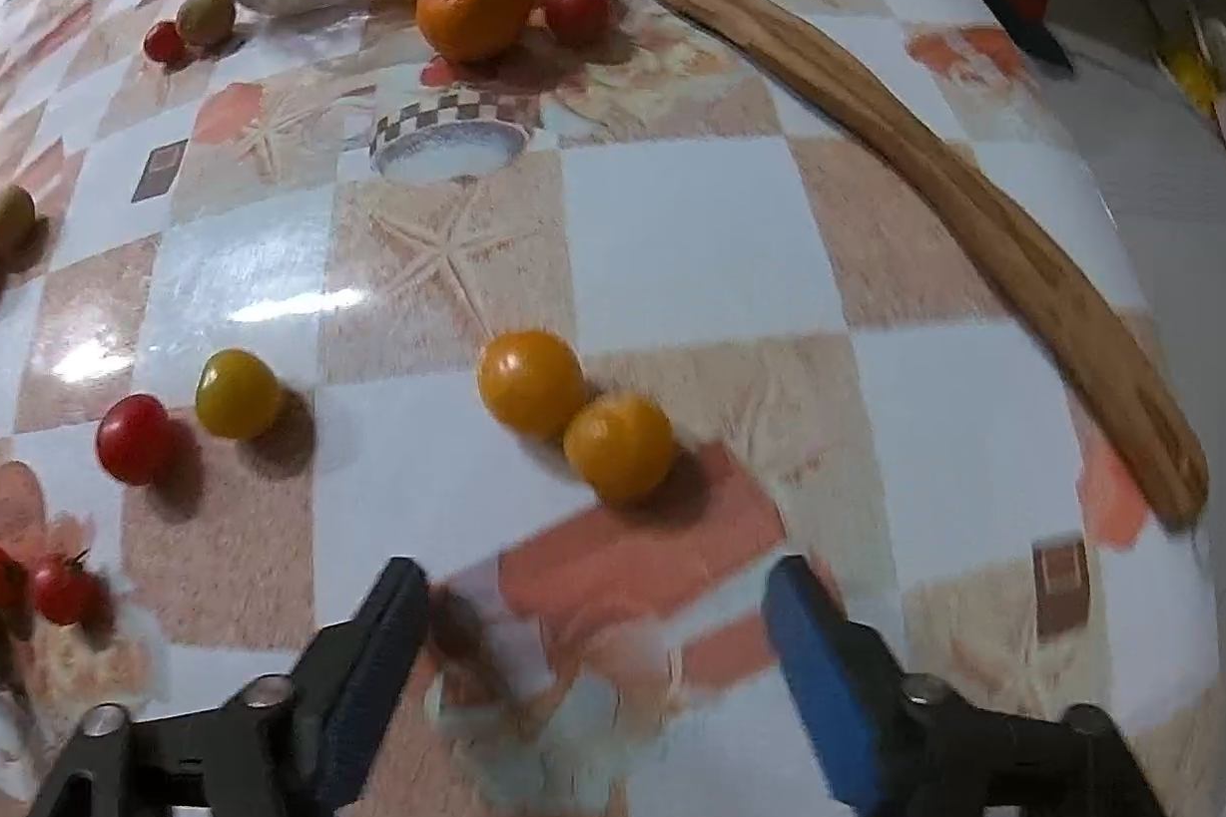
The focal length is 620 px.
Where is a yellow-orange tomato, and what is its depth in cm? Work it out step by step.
Location: (529, 376)
Edge pixels: (486, 345), (573, 415)
Size in the image = √((573 - 486)² + (415 - 345)²) = 112 px
True size ≈ 2.3 cm
Distance from the camera = focal length · true size / size in the image = 620 · 2.3 / 112 = 12.7 cm
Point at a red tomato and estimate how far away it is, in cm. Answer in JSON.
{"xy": [136, 435], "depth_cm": 12.2}
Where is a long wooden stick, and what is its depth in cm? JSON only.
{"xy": [1011, 250], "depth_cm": 13.6}
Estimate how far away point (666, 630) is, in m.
0.124
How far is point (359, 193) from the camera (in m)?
0.159
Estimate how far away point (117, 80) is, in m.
0.190
